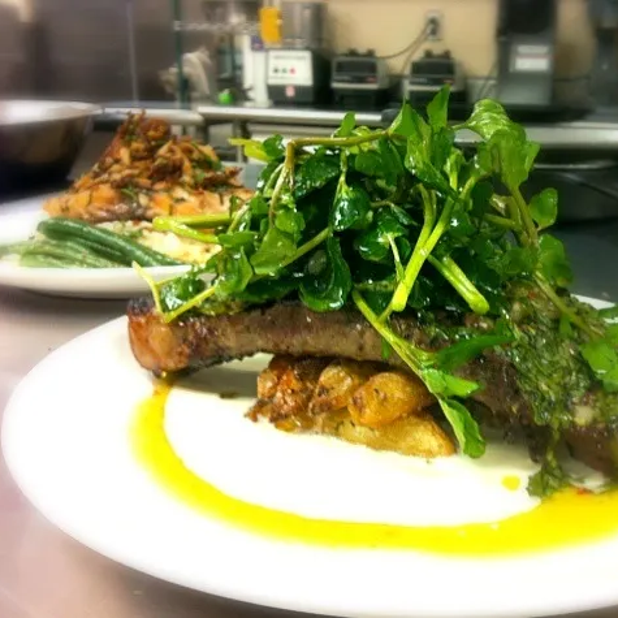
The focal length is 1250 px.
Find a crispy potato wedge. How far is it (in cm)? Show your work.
Location: (390, 433)
Edges: (314, 424), (452, 443)
Size in pixels = √((452 - 314)² + (443 - 424)²) = 139 px
Real size ≈ 5.1 cm
Distance from the camera = focal length × real size / size in pixels = 1250 × 5.1 / 139 = 45.9 cm
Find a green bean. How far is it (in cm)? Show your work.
Location: (104, 240)
Edges: (40, 221), (181, 264)
Size in pixels = √((181 - 40)² + (264 - 221)²) = 147 px
Real size ≈ 7.2 cm
Distance from the camera = focal length × real size / size in pixels = 1250 × 7.2 / 147 = 61.2 cm
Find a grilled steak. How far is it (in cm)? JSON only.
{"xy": [366, 342], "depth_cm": 46.6}
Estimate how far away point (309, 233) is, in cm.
46.8
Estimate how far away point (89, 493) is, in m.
0.410
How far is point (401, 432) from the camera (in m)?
0.456
